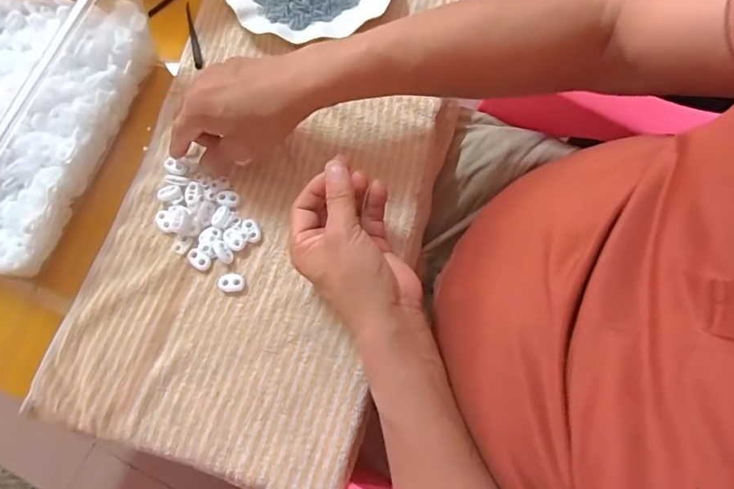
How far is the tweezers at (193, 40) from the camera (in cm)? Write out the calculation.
Edges: (187, 3), (200, 70)
Physical span across the view ≈ 7.2 cm
Span in the image = √((200 - 187)² + (70 - 3)²) = 68 px
Focal length ≈ 470 px
Depth = focal length × physical span / span in the image = 470 × 7.2 / 68 = 49.8 cm
